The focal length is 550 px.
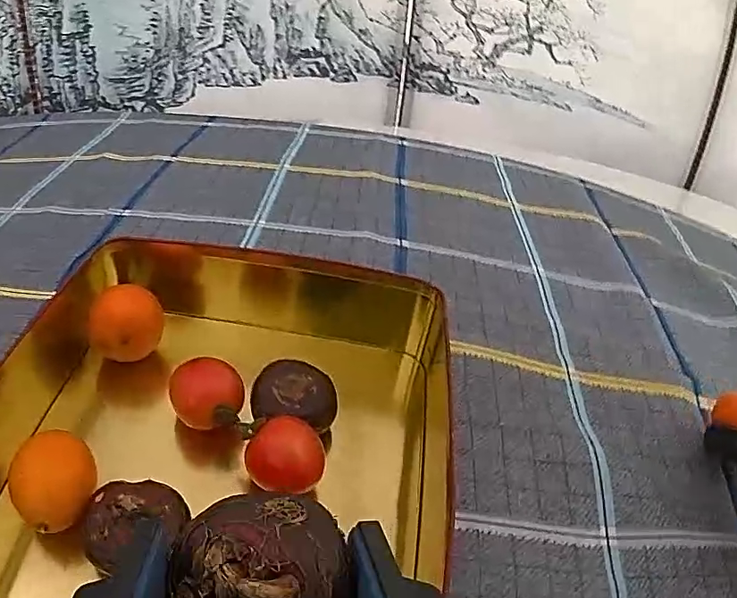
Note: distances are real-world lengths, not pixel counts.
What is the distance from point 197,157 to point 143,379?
292mm

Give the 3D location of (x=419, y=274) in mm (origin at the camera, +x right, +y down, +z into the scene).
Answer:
(34, -17, 368)

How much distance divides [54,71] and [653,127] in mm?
860

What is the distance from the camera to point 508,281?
38.1 cm

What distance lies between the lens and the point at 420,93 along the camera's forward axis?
2.405 ft

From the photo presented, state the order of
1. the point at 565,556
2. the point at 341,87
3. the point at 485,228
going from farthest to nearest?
1. the point at 341,87
2. the point at 485,228
3. the point at 565,556

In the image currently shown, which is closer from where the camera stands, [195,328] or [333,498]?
[333,498]

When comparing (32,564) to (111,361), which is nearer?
(32,564)

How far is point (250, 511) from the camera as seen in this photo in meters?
0.100

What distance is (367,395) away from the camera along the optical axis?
27.0 cm

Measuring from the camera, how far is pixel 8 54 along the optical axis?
1.872 feet

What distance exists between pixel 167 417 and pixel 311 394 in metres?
0.070

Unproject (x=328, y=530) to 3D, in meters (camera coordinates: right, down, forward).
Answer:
(-0.007, 0.046, 0.103)

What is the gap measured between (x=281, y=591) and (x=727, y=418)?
26.9 centimetres

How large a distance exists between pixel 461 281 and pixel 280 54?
46.4cm

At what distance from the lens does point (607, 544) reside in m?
0.219

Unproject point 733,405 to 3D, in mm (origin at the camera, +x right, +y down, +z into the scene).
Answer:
(207, 47, 255)

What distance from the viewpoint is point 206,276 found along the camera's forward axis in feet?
0.908

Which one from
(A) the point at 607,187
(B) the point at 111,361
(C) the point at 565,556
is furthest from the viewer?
(A) the point at 607,187

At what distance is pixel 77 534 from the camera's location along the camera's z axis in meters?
0.180

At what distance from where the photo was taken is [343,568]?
0.099 metres

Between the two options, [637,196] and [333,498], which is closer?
[333,498]

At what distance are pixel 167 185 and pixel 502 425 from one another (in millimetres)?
324
